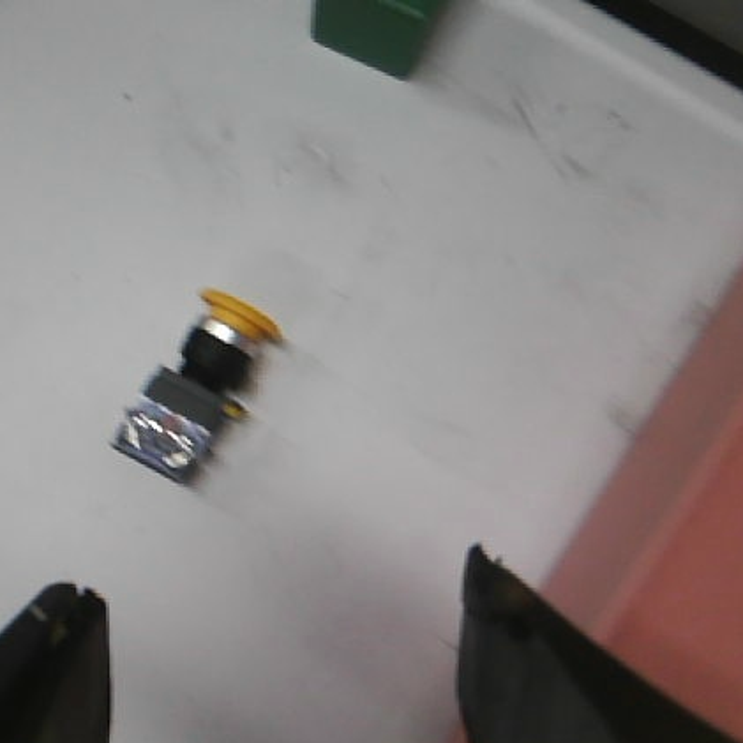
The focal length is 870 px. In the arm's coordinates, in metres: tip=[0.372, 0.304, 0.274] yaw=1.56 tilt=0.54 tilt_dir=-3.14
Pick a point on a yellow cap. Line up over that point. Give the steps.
Yellow cap: pixel (230, 309)
Spot straight below the gripper: (287, 586)
Offset right in the picture ≈ -0.020 m
Offset up in the picture ≈ 0.108 m
Picture right, in the arm's axes = (cos(yaw), sin(yaw)) = (cos(1.56), sin(1.56)) = (0.011, 1.000)
Picture up, in the arm's axes = (-sin(yaw), cos(yaw)) = (-1.000, 0.011)
Move = offset right · picture right + offset up · picture up = -0.020 · (0.011, 1.000) + 0.108 · (-1.000, 0.011) = (-0.108, -0.019) m
New position = tip + move = (0.372, 0.304) + (-0.108, -0.019) = (0.264, 0.285) m
Length of the move = √((-0.108)² + (-0.019)²) = 0.110 m
Lined up already (within 0.02 m)? 0.110 ≥ 0.02, so no
